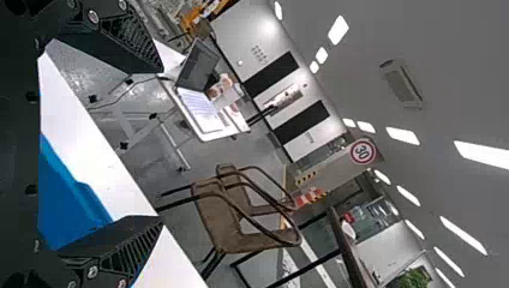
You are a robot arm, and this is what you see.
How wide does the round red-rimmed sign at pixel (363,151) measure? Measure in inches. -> 17.8
